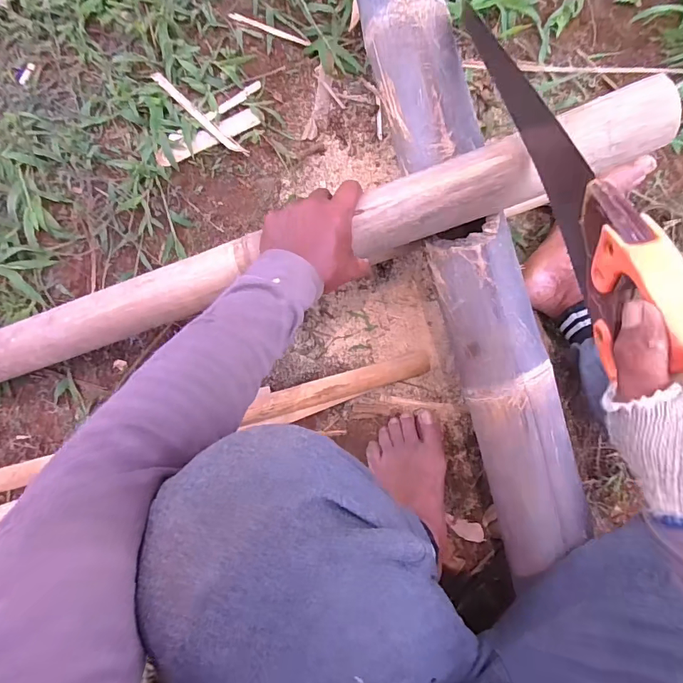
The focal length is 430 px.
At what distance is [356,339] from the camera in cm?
60.2

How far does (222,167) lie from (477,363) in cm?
45.1

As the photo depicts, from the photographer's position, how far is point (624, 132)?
0.400 metres

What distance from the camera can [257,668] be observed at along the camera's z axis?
0.641ft

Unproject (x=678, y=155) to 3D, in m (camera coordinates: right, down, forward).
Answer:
(0.479, -0.265, 0.611)

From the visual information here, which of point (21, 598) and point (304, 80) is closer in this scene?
point (21, 598)

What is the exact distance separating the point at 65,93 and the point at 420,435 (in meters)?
0.718

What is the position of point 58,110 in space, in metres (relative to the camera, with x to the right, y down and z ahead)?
(-0.421, -0.344, 0.640)

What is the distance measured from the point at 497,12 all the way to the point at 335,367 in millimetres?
566

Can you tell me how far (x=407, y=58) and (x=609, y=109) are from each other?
0.211 metres

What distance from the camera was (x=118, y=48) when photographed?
648 millimetres

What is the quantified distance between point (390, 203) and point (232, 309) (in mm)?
203

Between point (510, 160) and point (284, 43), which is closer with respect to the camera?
point (510, 160)

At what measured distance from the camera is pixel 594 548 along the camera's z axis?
439 millimetres

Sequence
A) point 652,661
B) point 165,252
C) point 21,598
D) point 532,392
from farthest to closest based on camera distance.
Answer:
point 165,252
point 532,392
point 652,661
point 21,598

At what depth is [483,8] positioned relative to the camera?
2.030 feet

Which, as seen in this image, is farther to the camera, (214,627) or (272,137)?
(272,137)

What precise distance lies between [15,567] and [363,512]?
167mm

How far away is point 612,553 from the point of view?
424 millimetres

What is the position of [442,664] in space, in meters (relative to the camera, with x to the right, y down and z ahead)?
(0.066, 0.212, 0.282)

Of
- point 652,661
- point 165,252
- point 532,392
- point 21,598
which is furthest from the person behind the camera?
point 165,252

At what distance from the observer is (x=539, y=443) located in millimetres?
456

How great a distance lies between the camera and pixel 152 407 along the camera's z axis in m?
0.271
